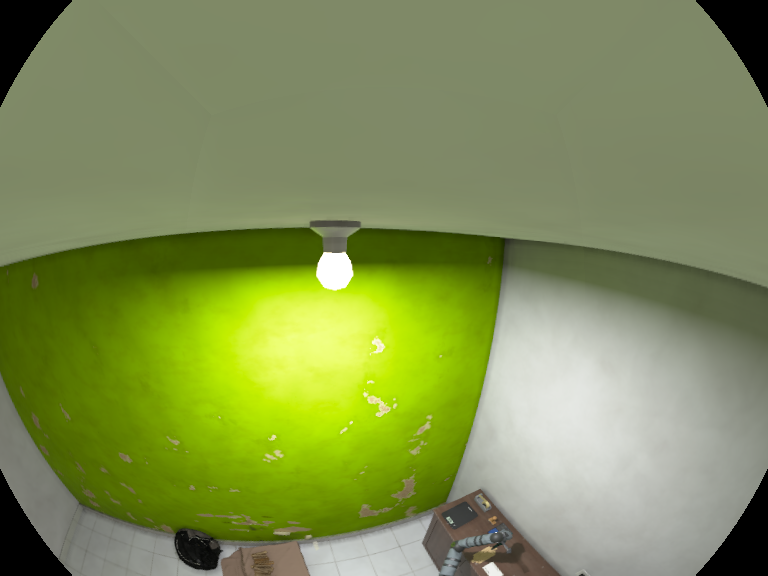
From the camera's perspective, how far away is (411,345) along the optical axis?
1.275m

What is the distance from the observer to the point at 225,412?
1.005 m

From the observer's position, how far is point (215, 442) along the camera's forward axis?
1.008m

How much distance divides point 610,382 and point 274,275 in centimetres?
149.6

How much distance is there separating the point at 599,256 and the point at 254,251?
1.432m

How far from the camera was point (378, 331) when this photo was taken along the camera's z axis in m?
1.193

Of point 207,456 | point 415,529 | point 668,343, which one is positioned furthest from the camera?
point 415,529

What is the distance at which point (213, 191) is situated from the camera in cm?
9.7

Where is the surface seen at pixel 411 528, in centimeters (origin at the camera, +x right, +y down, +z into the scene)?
(26.2, 228.9, 165.9)

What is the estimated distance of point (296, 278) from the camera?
1.014 meters

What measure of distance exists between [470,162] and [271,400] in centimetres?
130.3

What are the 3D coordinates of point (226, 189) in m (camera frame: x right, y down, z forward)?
(-0.073, -0.046, 0.097)

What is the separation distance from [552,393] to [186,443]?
6.565 feet

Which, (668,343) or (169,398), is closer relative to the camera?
(668,343)

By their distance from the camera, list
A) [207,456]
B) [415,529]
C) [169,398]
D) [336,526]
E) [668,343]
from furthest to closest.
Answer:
[415,529] > [336,526] > [207,456] > [169,398] > [668,343]

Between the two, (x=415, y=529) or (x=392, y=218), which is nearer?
(x=392, y=218)

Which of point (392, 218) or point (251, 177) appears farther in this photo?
point (392, 218)

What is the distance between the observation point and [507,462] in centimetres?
125.2

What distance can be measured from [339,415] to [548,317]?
3.889 feet

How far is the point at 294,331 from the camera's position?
1.056 metres

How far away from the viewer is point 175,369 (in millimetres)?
881

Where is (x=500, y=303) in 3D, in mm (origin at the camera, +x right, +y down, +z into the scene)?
(695, 92, 1417)

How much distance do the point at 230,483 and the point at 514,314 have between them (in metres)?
2.047
